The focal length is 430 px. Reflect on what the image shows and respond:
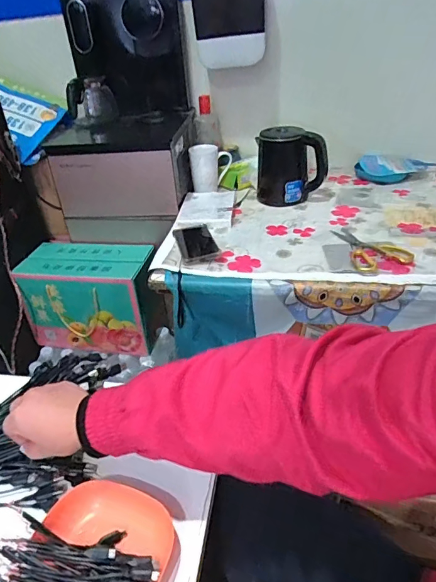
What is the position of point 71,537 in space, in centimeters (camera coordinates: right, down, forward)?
(-15.1, 25.2, 45.0)

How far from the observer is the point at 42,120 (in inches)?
44.48

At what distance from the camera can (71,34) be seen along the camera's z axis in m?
1.01

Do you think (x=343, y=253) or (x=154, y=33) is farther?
(x=154, y=33)

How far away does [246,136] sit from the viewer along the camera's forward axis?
124.0cm

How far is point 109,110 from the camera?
1092 mm

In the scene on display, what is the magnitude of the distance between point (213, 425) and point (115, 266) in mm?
693

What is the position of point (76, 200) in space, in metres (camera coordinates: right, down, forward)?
(-0.357, -0.229, 1.059)

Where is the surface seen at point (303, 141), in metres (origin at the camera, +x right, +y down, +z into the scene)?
(0.196, -0.343, 0.982)

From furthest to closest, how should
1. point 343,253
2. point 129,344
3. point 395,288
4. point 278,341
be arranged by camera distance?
point 129,344 > point 343,253 > point 395,288 > point 278,341

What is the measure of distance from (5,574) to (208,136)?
1.05 m

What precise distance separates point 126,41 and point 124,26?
0.110 ft

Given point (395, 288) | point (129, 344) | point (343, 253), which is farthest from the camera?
point (129, 344)

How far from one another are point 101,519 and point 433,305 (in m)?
0.61

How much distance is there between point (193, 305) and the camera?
83.9 centimetres

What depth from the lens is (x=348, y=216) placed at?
98.7 centimetres

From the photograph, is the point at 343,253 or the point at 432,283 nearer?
the point at 432,283

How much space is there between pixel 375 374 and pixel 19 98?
4.021 ft

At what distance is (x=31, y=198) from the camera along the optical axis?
3.516ft

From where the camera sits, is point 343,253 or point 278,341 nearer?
point 278,341

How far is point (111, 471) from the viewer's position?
52.1 centimetres

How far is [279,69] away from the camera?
1.10m

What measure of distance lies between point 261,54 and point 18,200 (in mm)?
693
